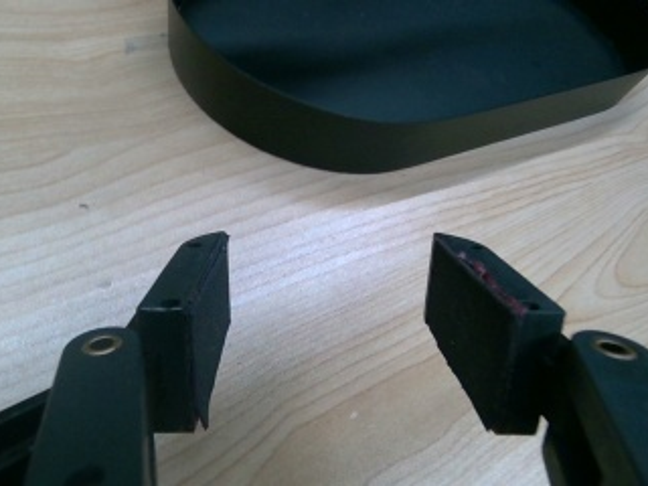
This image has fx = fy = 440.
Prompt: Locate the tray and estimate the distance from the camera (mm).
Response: (x=345, y=142), 166 mm

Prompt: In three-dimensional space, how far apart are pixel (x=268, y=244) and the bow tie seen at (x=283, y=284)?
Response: I don't see the bow tie anywhere in the frame.

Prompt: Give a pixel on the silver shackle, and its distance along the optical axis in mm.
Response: This photo doesn't show any silver shackle.

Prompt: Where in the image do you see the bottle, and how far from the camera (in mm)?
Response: I can't find the bottle in this picture.

